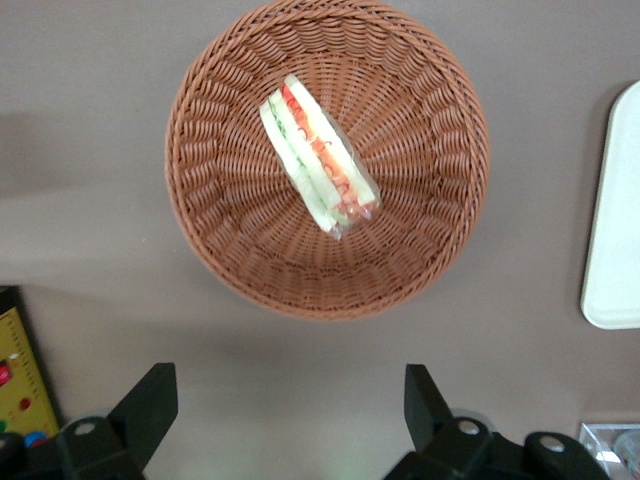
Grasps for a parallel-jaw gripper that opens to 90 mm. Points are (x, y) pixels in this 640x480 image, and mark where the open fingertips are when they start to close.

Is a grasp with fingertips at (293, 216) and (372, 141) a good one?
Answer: Yes

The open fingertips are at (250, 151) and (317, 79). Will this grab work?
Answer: No

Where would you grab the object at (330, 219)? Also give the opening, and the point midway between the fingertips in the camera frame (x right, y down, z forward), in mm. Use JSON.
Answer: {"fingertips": [[284, 197], [372, 152]], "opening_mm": 78, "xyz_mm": [3, -55, 305]}

